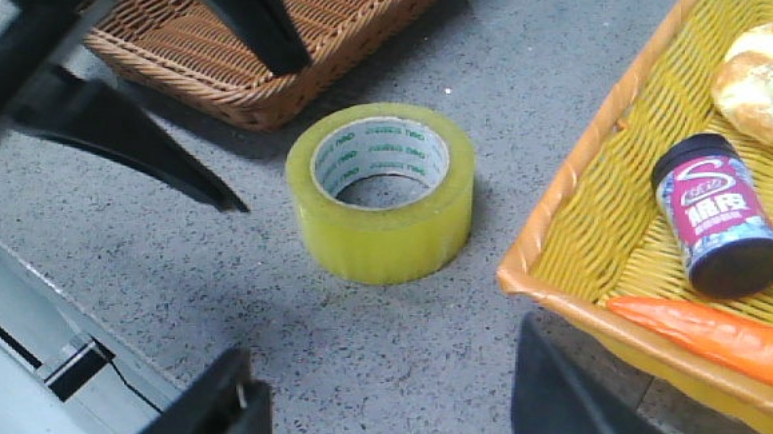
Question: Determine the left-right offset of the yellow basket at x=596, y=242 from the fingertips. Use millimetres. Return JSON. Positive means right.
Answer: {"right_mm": 112}

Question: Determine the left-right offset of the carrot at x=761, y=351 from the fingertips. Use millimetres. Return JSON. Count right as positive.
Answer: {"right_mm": 166}

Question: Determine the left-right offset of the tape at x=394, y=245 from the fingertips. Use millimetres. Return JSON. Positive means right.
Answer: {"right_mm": 7}

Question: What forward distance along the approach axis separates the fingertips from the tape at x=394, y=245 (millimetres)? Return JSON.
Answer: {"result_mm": 228}

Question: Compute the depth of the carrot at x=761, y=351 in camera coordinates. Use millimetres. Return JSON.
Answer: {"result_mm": 292}

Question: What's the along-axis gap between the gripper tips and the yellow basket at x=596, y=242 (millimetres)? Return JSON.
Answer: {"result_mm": 221}

